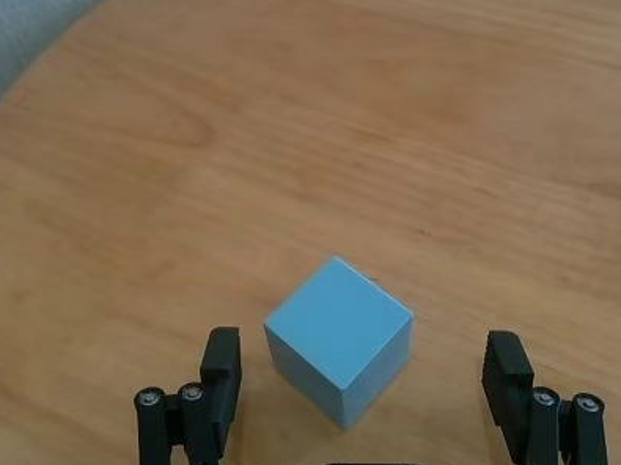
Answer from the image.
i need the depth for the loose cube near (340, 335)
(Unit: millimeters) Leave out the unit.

168

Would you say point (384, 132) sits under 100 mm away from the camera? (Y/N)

N

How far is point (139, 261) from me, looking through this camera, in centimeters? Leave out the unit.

22.5

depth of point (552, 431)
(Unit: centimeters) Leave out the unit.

13.8

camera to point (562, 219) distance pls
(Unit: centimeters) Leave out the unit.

22.3

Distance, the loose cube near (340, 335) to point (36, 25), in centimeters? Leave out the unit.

27.6

